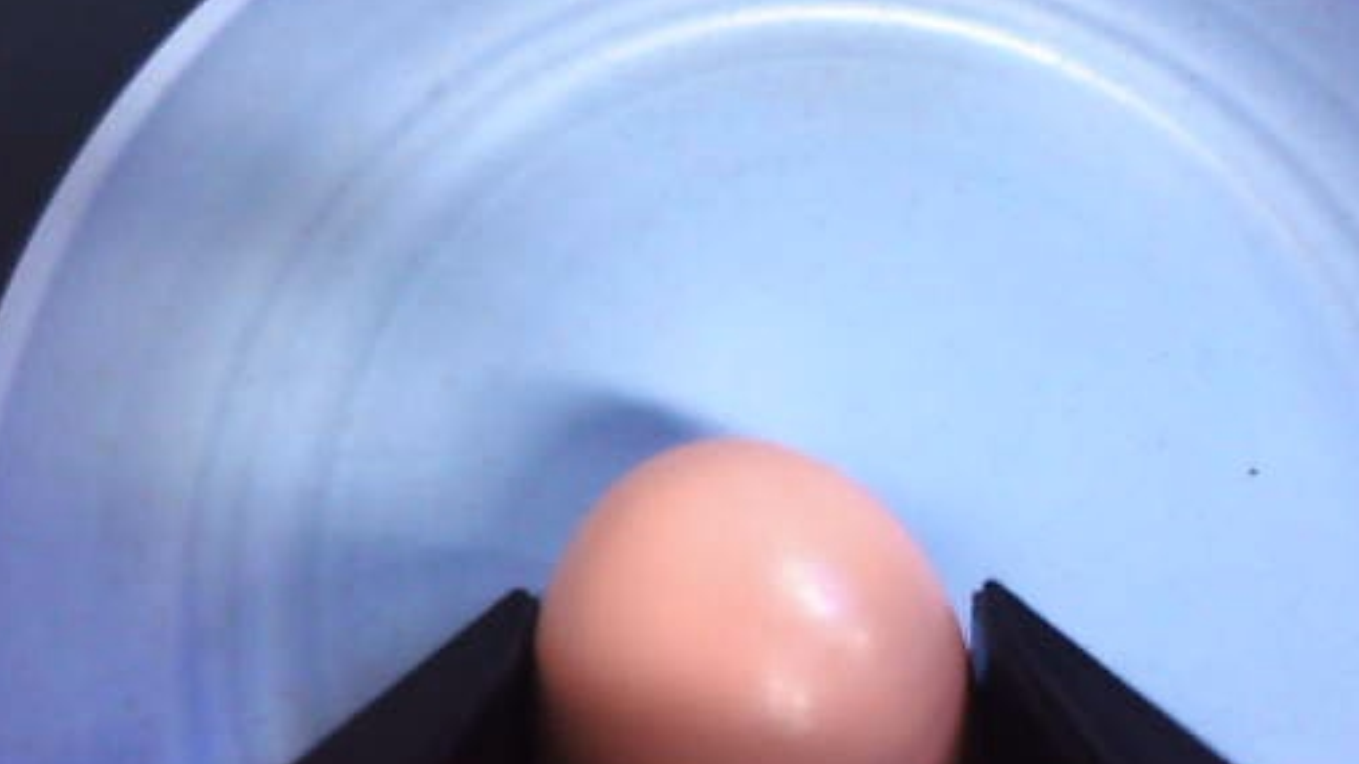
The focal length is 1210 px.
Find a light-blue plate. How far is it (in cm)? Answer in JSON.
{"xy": [623, 132], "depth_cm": 17.5}
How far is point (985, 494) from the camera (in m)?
0.171
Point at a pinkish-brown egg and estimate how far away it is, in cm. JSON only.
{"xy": [754, 655], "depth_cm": 11.0}
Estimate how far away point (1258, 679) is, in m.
0.169
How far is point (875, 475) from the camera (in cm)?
17.0
